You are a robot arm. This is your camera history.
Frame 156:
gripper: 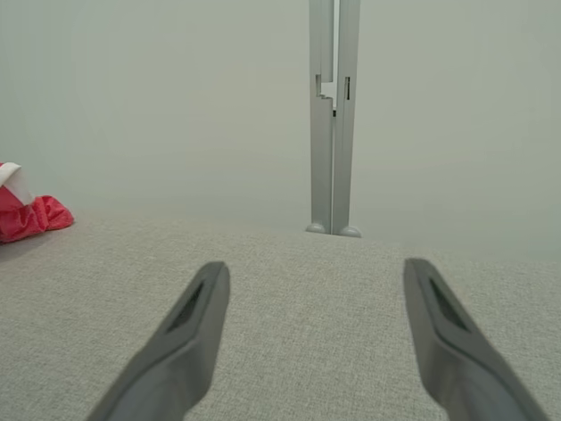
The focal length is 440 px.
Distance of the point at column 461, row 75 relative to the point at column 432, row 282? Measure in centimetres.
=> 64.8
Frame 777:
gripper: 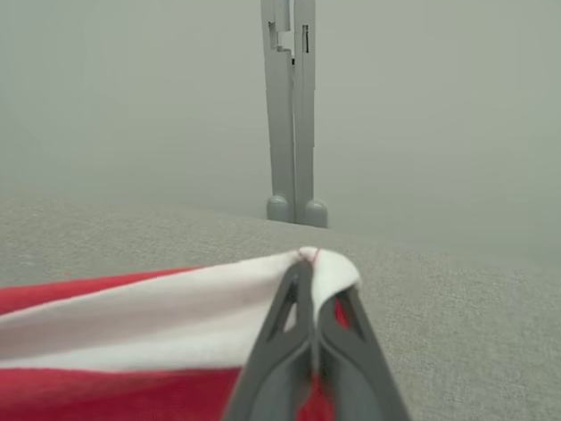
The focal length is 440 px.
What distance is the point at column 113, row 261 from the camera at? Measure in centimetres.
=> 35.3
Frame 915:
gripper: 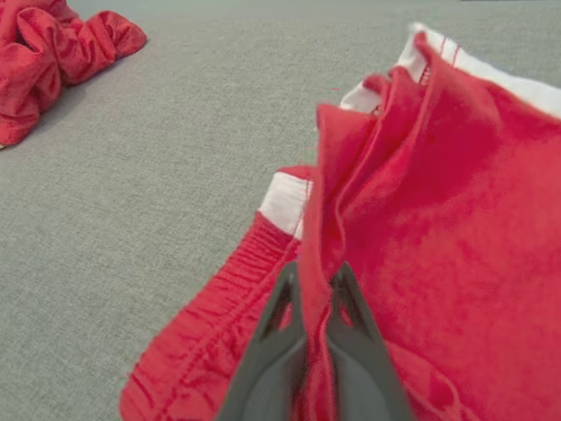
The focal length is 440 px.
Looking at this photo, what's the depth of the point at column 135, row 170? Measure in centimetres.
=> 28.5
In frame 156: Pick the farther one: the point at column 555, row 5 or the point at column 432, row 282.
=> point at column 555, row 5
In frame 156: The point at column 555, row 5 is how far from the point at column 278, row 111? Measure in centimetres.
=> 43.6
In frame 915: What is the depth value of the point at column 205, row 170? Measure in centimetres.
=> 26.2
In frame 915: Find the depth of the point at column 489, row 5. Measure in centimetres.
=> 29.7
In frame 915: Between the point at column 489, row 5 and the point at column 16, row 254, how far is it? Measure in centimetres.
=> 34.7
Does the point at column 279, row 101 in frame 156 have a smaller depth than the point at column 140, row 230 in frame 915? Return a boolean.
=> False
